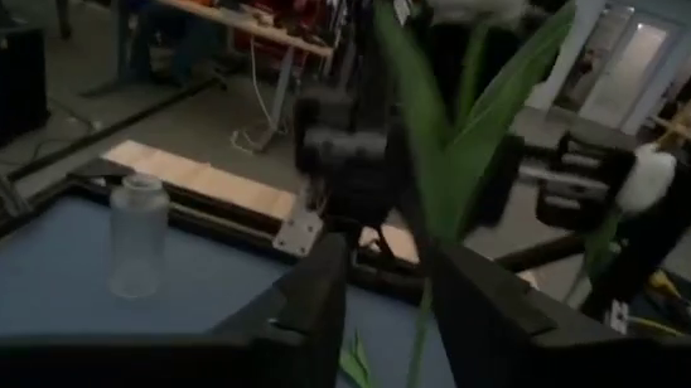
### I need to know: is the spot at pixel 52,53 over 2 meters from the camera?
Yes.

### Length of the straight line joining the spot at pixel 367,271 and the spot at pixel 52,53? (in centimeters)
~358.9 centimeters

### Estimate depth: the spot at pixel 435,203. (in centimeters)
Roughly 18.7 centimeters from the viewpoint.

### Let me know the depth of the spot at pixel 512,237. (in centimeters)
Approximately 273.2 centimeters.

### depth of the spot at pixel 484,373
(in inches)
Looks like 2.8 inches.

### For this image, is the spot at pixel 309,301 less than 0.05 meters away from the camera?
No.

